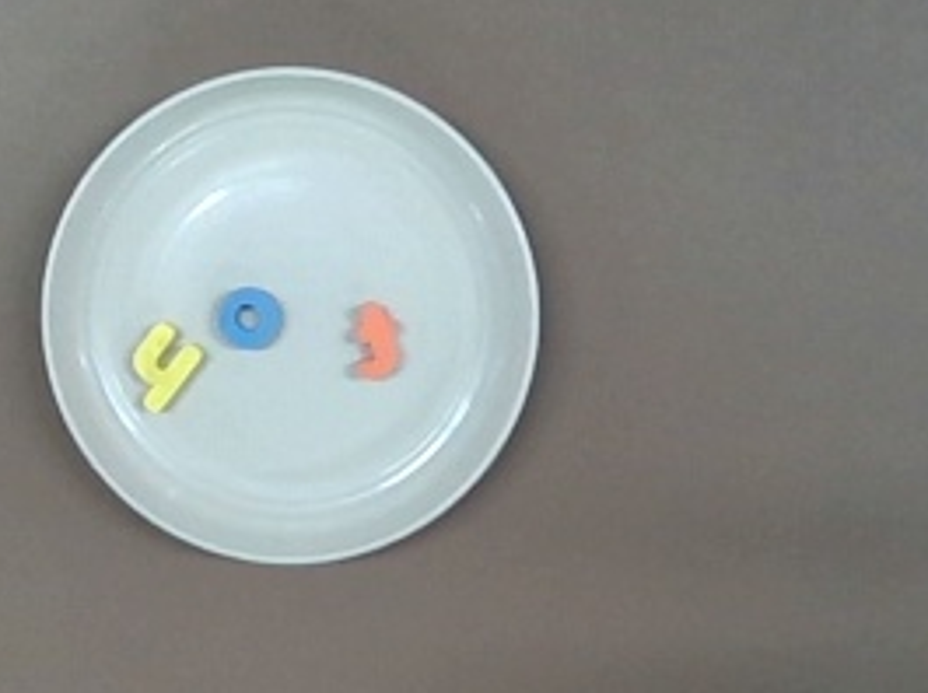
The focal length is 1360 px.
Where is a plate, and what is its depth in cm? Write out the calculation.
Pixel: (288, 285)
Opposite edges: (43, 315), (537, 315)
Span in the image = 537 - 43 = 494 px
Physical span ~ 19.7 cm
Depth = focal length * physical span / span in the image = 1360 * 19.7 / 494 = 54.2 cm
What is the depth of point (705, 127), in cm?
55.0
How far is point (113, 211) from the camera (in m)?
0.545
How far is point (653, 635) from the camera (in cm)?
58.5
